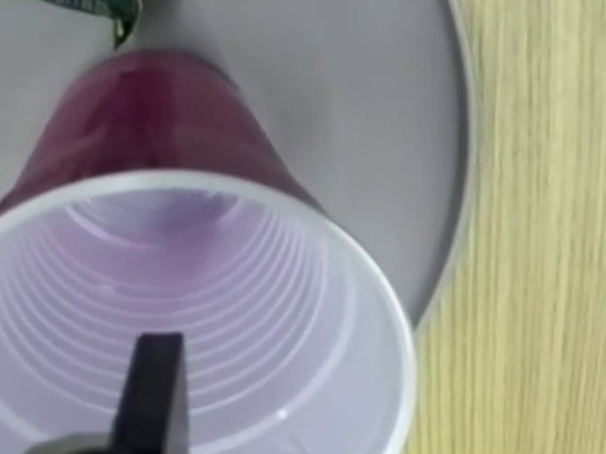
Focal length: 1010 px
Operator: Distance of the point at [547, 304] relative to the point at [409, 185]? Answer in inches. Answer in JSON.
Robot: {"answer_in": 2.6}
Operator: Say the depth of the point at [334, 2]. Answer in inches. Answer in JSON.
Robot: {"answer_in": 10.5}
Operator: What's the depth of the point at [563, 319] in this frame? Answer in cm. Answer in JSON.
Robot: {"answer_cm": 32.6}
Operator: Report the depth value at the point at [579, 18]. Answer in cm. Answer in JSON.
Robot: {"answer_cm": 28.0}
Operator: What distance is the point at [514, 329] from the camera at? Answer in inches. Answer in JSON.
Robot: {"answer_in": 12.9}
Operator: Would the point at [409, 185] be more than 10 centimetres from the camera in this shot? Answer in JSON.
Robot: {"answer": true}
